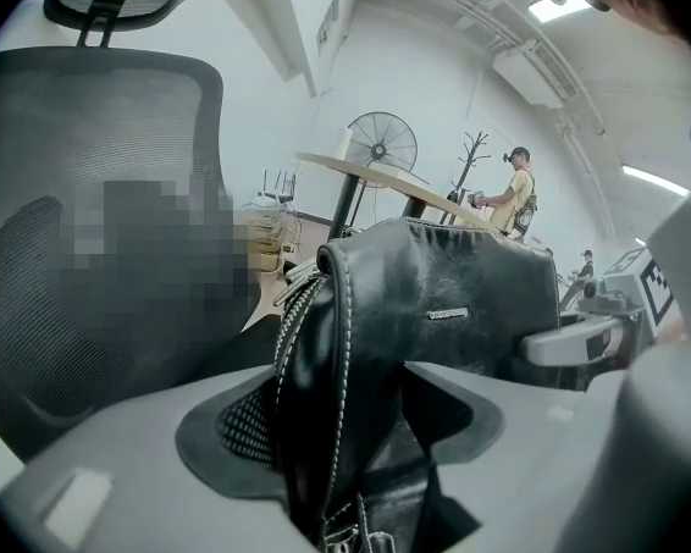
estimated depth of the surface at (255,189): 1.25 meters
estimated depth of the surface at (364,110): 1.59 meters
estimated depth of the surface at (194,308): 0.23 meters
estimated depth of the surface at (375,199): 2.13 meters
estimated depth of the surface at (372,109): 1.59 meters
